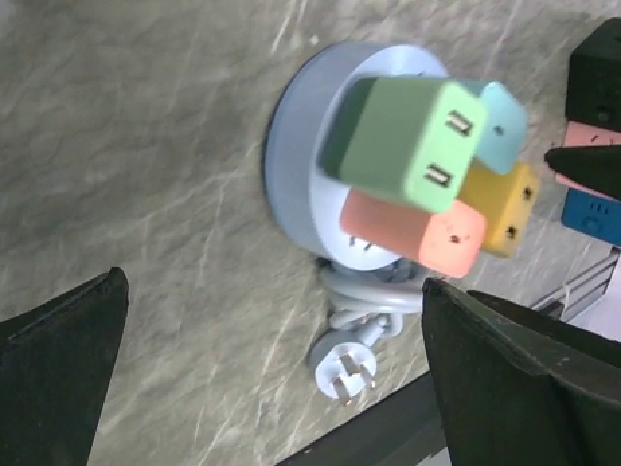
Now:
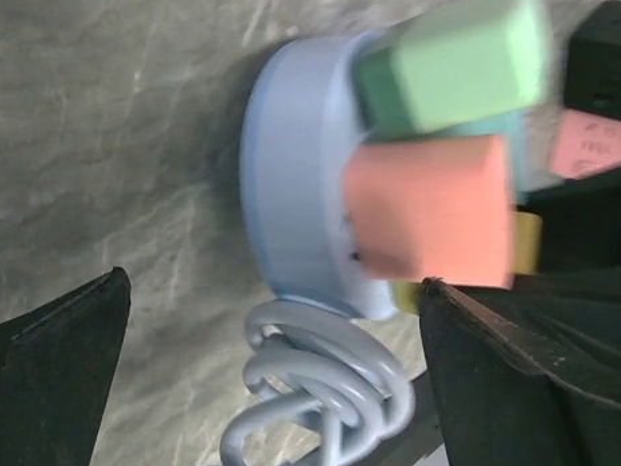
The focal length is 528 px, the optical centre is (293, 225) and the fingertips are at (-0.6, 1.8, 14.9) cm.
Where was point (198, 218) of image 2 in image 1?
[226, 203]
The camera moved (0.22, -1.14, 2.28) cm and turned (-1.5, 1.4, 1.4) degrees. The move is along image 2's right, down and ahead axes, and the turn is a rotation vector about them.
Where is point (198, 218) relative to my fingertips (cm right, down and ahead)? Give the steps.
In image 1: (226, 203)
Lens distortion: small
Without the rotation = (226, 203) rotated by (1.5, -1.4, -1.4) degrees = (212, 191)
Disparity in y = 191 − 218 = -27 px
Pixels from centre = 191 − 225 = -34 px
Depth = (focal length × move down − pixels from centre × move ahead) ÷ disparity = (528 × (-1.14) − (-34) × 2.28) ÷ (-27) = (-601.92 − (-77.52)) ÷ (-27) = -524.4 ÷ (-27) = 19.4 cm
Right of the camera = (x − centre x) × depth ÷ focal length = (198 − 293) × 19.4 ÷ 528 = -3.5 cm
Down from the camera = (y − centre y) × depth ÷ focal length = (218 − 225) × 19.4 ÷ 528 = -0.3 cm
From the fingertips = (right, down, depth) − fingertips = (-3.5, -0.3, 19.4) − (-0.6, 1.8, 14.9) = (-2.9, -2.1, 4.5) cm
Between the fingers? no
